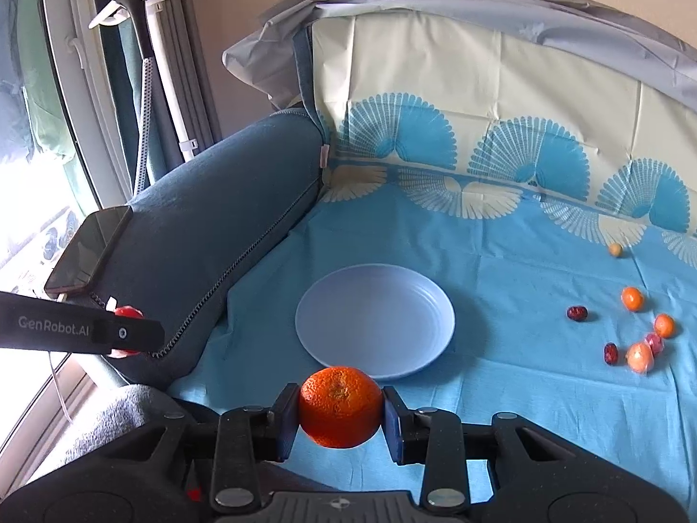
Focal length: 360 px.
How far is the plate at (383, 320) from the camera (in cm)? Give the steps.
Real size ~ 19.7 cm
Edges: (300, 300), (450, 339)
Size in the image = sqrt((450 - 300)**2 + (339 - 300)**2) = 155 px
Distance from the camera = focal length * real size / size in the image = 360 * 19.7 / 155 = 45.8 cm
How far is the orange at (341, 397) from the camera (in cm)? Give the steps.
Real size ~ 3.0 cm
Edges: (341, 367), (341, 447)
Size in the image = 447 - 367 = 80 px
Distance from the camera = focal length * real size / size in the image = 360 * 3.0 / 80 = 13.5 cm
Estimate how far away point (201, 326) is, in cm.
44.1
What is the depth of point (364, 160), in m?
0.748
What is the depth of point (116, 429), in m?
0.292
